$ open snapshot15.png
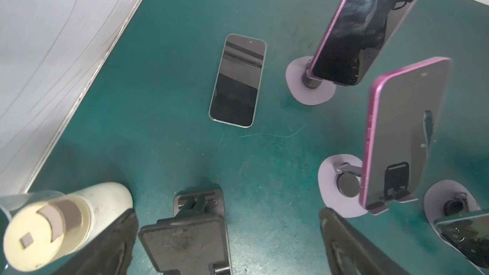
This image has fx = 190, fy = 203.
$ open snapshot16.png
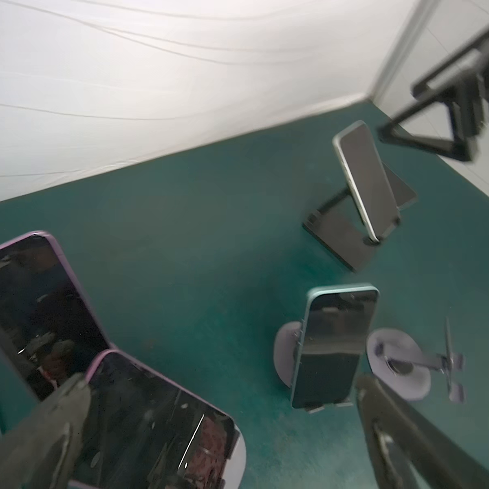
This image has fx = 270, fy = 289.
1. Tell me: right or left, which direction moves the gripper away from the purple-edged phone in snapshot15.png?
Left
